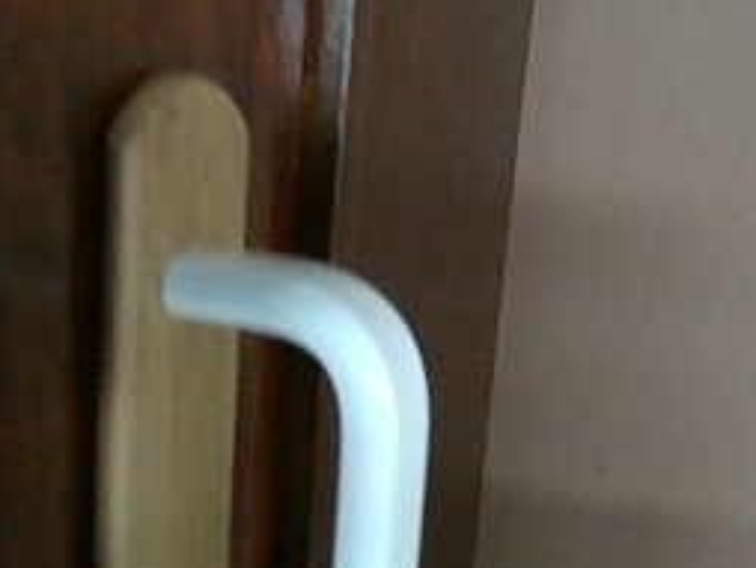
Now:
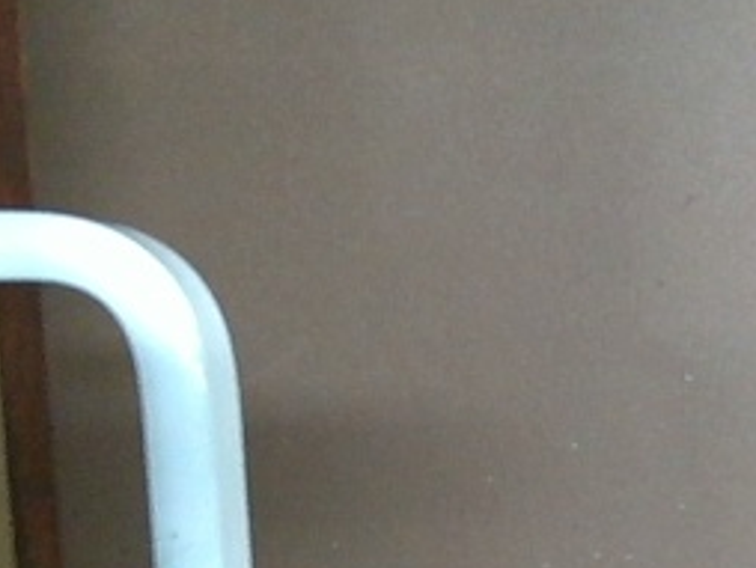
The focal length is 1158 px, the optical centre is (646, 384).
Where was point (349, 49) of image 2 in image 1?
out of view
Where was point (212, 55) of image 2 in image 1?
out of view
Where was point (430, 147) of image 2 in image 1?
out of view
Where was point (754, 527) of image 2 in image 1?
out of view
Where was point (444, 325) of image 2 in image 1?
out of view
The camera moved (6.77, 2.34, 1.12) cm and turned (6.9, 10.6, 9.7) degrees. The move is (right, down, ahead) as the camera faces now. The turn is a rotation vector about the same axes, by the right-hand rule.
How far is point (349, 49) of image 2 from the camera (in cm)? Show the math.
In image 1: out of view, so can't triangulate
Estimated depth ≈ 26.9 cm
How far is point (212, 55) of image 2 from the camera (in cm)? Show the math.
In image 1: out of view, so can't triangulate
Estimated depth ≈ 26.8 cm
